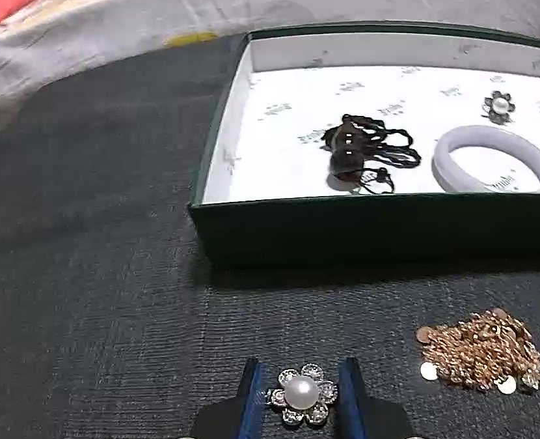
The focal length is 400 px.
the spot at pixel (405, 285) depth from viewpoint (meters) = 0.145
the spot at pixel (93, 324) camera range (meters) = 0.150
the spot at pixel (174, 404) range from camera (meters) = 0.122
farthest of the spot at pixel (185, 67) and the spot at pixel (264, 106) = spot at pixel (185, 67)
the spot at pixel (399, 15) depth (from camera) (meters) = 0.456
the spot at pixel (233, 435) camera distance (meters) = 0.081
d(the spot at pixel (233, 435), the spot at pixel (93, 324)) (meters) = 0.095
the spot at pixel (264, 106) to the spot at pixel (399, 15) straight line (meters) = 0.321
